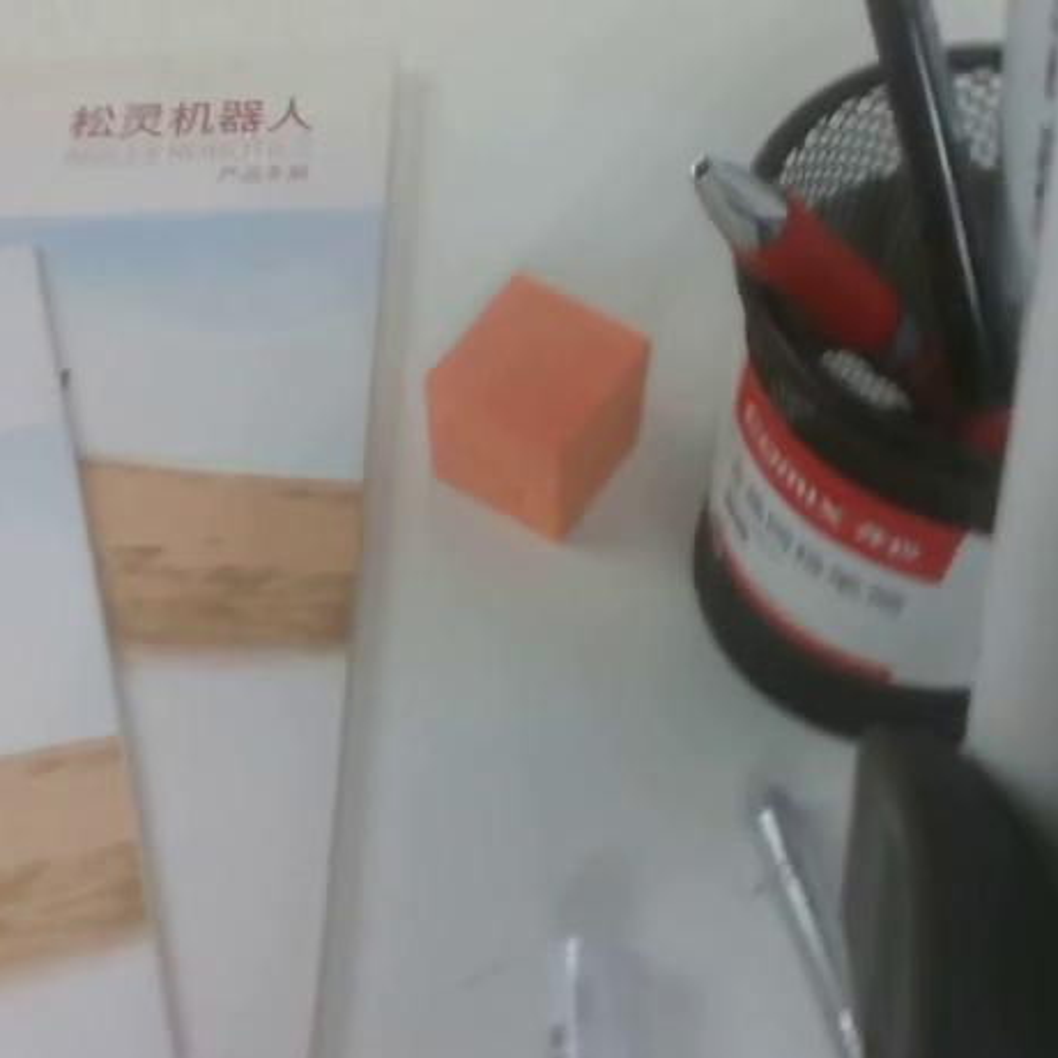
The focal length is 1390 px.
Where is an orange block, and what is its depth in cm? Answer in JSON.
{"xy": [534, 396], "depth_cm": 29.9}
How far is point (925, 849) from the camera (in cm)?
8.8
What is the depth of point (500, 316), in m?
0.310
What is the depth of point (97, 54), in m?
0.409
